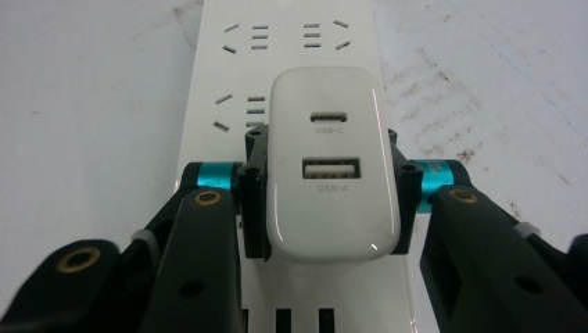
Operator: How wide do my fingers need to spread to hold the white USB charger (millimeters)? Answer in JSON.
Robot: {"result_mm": 36}
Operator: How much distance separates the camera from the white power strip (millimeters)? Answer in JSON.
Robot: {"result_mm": 145}
